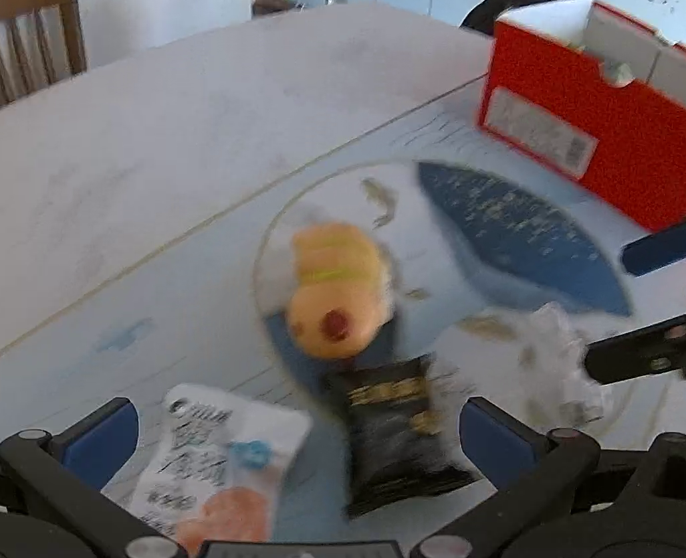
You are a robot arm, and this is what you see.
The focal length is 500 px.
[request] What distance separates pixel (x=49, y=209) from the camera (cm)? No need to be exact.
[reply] 31
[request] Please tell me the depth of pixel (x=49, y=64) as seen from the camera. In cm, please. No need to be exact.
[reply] 89
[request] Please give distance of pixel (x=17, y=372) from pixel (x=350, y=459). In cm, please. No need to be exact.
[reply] 18
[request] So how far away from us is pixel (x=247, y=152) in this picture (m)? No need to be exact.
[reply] 0.37
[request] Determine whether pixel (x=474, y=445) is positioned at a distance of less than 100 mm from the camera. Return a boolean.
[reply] False
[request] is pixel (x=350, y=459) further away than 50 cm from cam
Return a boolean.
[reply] False
